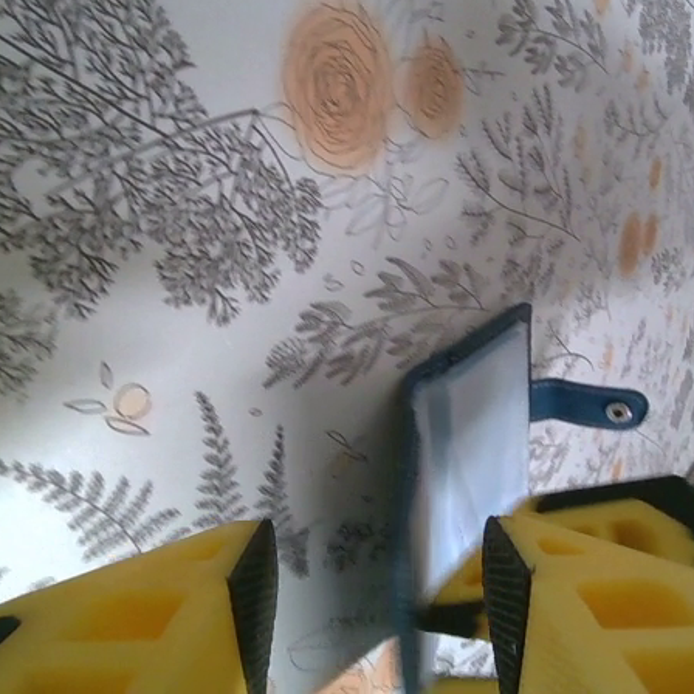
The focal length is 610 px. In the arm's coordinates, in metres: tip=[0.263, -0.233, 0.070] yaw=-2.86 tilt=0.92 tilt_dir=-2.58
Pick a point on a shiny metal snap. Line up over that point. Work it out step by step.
Shiny metal snap: at (617, 411)
Spot straight below the gripper: (166, 447)
Error right in the image ≈ 0.185 m
Error up in the image ≈ -0.041 m, ignoring height (the point only appears above the landing spot because of the viewpoint)
Image right, in the arm's axes = (cos(yaw), sin(yaw)) = (cos(-2.86), sin(-2.86)) = (-0.961, -0.278)
Image up, in the arm's axes = (-sin(yaw), cos(yaw)) = (0.278, -0.961)
Move = error right * image right + error up * image up = 0.185 * (-0.961, -0.278) + (-0.041) * (0.278, -0.961) = (-0.189, -0.012) m
New position = tip + move = (0.263, -0.233) + (-0.189, -0.012) = (0.074, -0.245) m
Length of the move = sqrt((-0.189)^2 + (-0.012)^2) = 0.189 m
Lined up already (within 0.02 m)? 0.189 >= 0.02, so no
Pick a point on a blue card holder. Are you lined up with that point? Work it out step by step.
Blue card holder: at (473, 400)
Spot straight below the gripper: (166, 447)
Error right in the image ≈ 0.116 m
Error up in the image ≈ -0.022 m, ignoring height (the point only appears above the landing spot because of the viewpoint)
Image right, in the arm's axes = (cos(yaw), sin(yaw)) = (cos(-2.86), sin(-2.86)) = (-0.961, -0.278)
Image up, in the arm's axes = (-sin(yaw), cos(yaw)) = (0.278, -0.961)
Move = error right * image right + error up * image up = 0.116 * (-0.961, -0.278) + (-0.022) * (0.278, -0.961) = (-0.118, -0.011) m
New position = tip + move = (0.263, -0.233) + (-0.118, -0.011) = (0.145, -0.244) m
Length of the move = sqrt((-0.118)^2 + (-0.011)^2) = 0.119 m
Lined up (within 0.02 m)? 0.119 >= 0.02, so no
